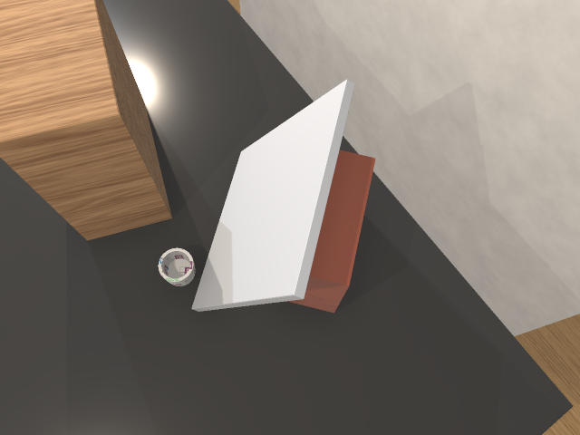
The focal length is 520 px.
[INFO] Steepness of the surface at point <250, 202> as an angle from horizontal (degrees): 60
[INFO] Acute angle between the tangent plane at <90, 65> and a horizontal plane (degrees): 0
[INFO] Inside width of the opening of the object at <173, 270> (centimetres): 3
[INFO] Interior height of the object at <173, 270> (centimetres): 2
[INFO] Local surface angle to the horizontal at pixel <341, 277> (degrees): 1
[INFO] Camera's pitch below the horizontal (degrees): 69
